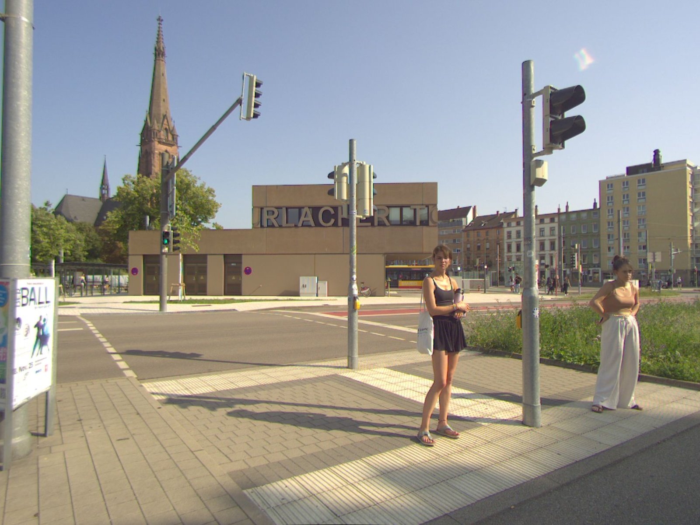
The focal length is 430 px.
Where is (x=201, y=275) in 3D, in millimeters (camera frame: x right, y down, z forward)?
(-10660, 884, 30626)

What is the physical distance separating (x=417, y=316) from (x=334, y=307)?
43.8 ft

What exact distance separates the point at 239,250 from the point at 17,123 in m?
27.8

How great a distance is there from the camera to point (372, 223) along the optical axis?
2970cm

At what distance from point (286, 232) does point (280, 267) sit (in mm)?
2347

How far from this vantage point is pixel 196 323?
11402mm

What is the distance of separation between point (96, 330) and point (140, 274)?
22.8 m

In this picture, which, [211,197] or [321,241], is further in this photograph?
[211,197]

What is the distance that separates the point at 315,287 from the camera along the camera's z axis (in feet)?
96.9

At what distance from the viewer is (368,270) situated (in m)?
29.6

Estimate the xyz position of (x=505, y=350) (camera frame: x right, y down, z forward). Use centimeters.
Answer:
(286, 156, 800)

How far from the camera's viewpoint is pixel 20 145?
3.09 metres

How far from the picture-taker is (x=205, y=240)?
3030cm

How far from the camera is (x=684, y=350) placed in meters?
7.40

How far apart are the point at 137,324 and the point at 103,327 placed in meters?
0.88

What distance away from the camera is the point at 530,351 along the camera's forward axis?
767 cm

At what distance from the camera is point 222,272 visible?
30.2 meters

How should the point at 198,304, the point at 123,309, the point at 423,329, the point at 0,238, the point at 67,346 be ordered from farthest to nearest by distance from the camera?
the point at 198,304 > the point at 123,309 > the point at 67,346 > the point at 423,329 > the point at 0,238

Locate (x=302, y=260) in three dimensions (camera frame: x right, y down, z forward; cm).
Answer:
(-331, -17, 2989)

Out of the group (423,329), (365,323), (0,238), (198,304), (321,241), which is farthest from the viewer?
(321,241)

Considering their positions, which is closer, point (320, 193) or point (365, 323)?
point (365, 323)

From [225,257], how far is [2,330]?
28.4m

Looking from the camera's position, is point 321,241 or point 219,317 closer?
point 219,317
